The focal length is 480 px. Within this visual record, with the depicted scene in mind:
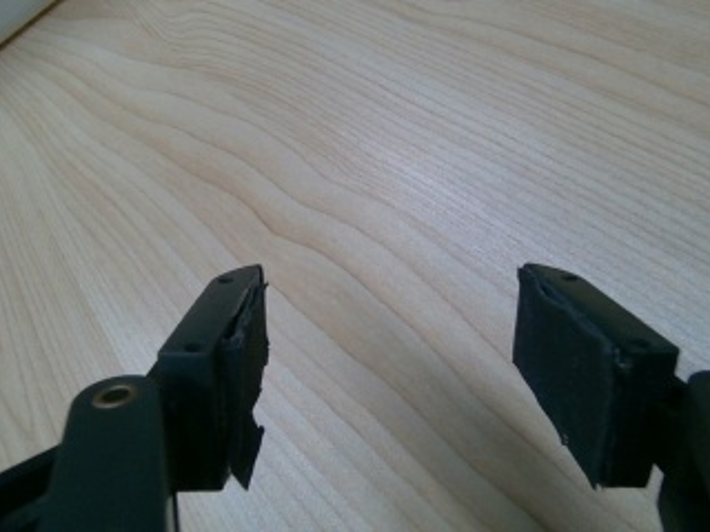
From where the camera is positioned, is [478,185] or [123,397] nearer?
[123,397]

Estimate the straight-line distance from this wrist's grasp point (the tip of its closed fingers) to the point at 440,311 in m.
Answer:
0.035

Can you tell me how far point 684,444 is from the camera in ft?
0.206

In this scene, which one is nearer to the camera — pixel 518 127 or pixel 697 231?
pixel 697 231

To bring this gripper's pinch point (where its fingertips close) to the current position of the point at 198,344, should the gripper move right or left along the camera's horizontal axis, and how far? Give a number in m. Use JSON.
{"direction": "left", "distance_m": 0.030}

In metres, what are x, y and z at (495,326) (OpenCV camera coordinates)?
(0.039, 0.017, 0.135)

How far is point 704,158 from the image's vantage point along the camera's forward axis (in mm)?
141

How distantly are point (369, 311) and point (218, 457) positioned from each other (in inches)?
3.23

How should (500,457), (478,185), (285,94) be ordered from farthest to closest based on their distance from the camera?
(285,94) > (478,185) > (500,457)

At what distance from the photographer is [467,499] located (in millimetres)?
118

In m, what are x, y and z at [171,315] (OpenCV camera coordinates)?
(-0.064, 0.017, 0.167)

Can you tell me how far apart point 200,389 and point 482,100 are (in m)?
0.146

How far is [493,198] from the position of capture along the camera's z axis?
15.4 cm

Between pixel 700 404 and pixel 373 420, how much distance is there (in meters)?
0.085

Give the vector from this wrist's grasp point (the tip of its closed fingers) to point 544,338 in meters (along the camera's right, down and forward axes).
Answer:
(0.027, 0.007, -0.025)

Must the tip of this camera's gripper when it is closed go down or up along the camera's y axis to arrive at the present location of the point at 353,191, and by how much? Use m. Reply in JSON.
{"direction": "up", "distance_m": 0.033}

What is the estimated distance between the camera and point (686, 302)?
12.5 centimetres

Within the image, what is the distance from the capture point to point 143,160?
0.210 metres

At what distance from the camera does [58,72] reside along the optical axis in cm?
26.5

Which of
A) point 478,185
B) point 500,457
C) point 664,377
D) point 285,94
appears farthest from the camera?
point 285,94

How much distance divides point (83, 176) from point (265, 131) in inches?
3.56

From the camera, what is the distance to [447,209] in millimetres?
157

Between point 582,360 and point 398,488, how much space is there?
0.069 m

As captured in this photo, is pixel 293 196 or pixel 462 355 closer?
pixel 462 355

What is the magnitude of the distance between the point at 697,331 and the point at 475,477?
6.7 cm

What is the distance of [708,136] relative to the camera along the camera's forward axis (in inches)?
5.66

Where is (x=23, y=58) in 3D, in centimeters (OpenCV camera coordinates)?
(-19.8, -12.4, 28.3)
